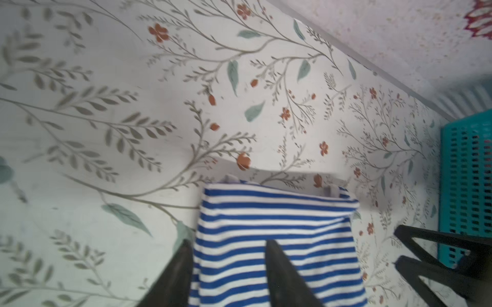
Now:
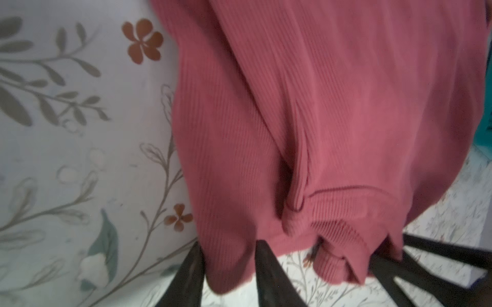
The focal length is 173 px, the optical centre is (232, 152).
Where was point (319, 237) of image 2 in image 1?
out of view
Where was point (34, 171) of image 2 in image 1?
out of view
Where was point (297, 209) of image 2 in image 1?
out of view
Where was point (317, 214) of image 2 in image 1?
out of view
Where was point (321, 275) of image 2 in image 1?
out of view
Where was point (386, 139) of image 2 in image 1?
out of view
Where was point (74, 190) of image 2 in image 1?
out of view
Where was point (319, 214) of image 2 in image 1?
out of view
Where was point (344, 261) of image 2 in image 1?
out of view
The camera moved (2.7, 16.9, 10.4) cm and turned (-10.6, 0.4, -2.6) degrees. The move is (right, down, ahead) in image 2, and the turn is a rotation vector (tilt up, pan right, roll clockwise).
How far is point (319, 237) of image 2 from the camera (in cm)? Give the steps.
Match in image 1: out of view, so can't triangulate
Estimated depth ≈ 13.1 cm
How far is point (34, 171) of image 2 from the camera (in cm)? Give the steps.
Match in image 1: out of view, so can't triangulate
Estimated depth ≈ 6.6 cm
